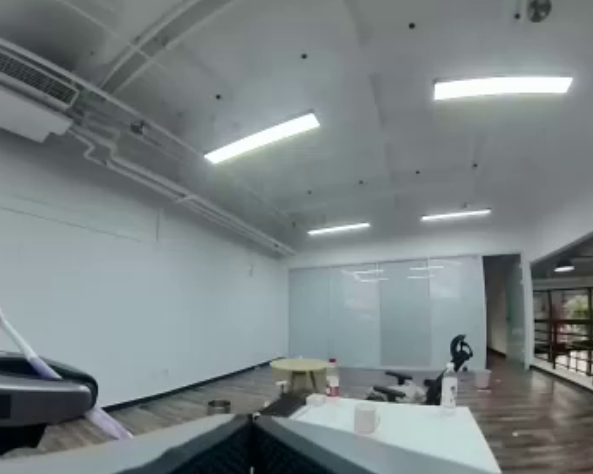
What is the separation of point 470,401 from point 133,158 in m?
5.290

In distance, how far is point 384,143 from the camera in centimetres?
400.3

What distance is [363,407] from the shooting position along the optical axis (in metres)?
0.823

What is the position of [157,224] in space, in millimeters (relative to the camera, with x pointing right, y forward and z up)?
(-1902, 3287, 238)

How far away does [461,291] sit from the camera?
4.938 metres

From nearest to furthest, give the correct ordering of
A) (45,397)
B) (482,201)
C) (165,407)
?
(45,397) → (165,407) → (482,201)

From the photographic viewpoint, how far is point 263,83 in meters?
2.780

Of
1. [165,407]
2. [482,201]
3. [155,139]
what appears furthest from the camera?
[482,201]

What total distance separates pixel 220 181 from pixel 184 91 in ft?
5.852

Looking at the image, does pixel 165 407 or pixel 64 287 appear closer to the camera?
pixel 64 287

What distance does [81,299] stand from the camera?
6.969ft

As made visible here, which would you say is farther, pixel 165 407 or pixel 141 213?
pixel 141 213

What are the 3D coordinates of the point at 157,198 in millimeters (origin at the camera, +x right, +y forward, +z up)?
(-1936, 3376, 613)

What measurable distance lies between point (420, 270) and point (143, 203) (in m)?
5.288

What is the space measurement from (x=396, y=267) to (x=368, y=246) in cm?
76.1

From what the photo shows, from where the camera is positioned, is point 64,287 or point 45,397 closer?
point 45,397

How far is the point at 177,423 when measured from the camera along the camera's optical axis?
2.018 metres

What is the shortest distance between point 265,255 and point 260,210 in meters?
1.009

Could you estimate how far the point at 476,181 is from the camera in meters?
4.611

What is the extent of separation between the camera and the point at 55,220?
205.0cm

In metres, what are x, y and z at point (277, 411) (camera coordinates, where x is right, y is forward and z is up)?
(-0.059, 0.921, -0.722)

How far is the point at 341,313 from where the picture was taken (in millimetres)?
5669

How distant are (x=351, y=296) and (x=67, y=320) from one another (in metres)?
5.230
